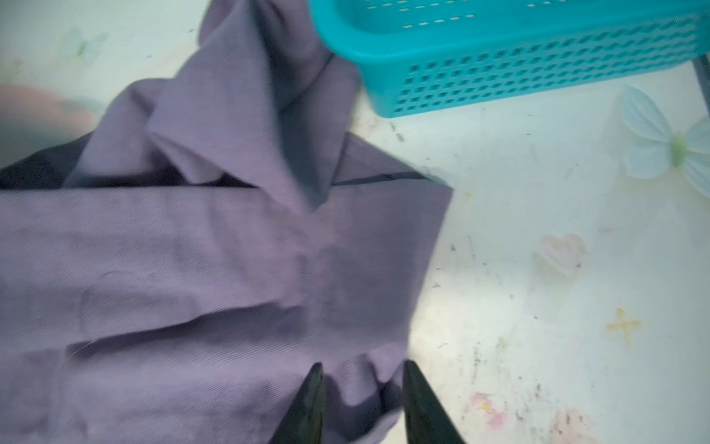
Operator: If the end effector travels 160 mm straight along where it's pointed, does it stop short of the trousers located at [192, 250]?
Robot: no
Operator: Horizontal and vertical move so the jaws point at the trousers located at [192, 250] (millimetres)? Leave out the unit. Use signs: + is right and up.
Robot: (-103, +6)
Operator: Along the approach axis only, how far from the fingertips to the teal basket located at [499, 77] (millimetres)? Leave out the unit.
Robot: 145
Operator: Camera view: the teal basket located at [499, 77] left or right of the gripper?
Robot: right
